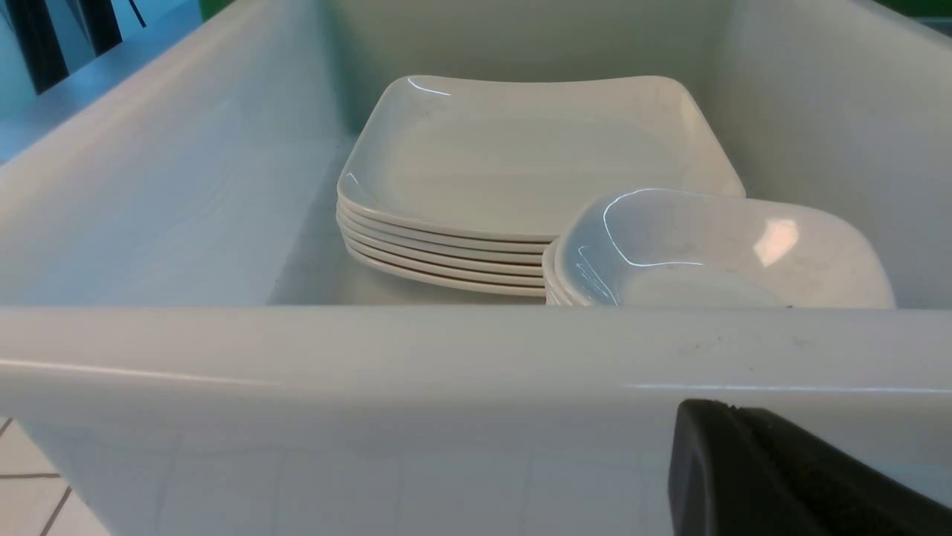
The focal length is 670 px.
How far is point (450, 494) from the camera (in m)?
0.149
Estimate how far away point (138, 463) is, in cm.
15.7
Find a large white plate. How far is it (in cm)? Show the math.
Position in the image: (487, 157)
Edges: (350, 158), (727, 159)
Apparent span = sqrt((727 - 350)^2 + (159 - 158)^2) = 377 px
Actual span ≈ 24.0 cm
Depth = focal length * actual span / apparent span = 670 * 24.0 / 377 = 42.7 cm
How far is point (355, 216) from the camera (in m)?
0.374
